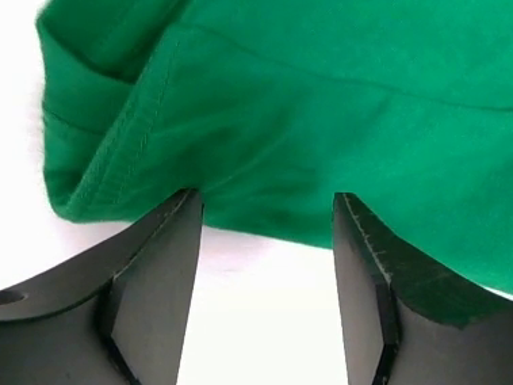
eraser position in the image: Not visible.
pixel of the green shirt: (402, 18)
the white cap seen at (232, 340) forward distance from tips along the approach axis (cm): Not in view.
